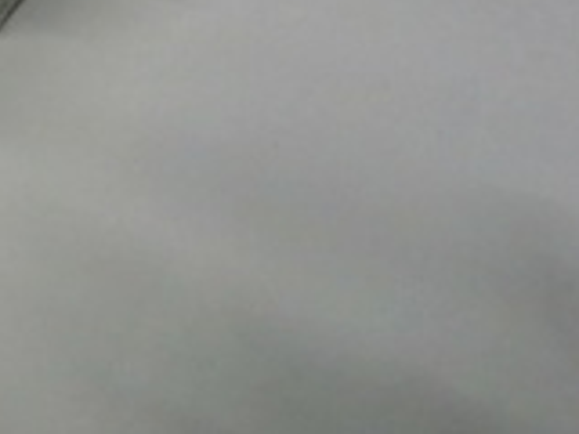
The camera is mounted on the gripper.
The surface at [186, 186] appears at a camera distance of 158 mm.
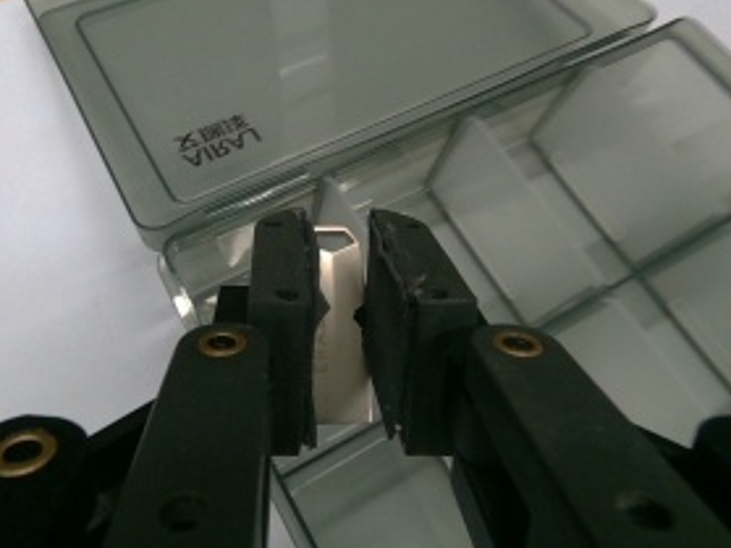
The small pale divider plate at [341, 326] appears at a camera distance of 100 mm.
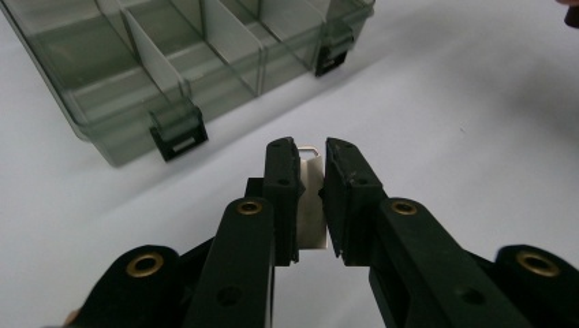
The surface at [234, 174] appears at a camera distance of 169 mm.
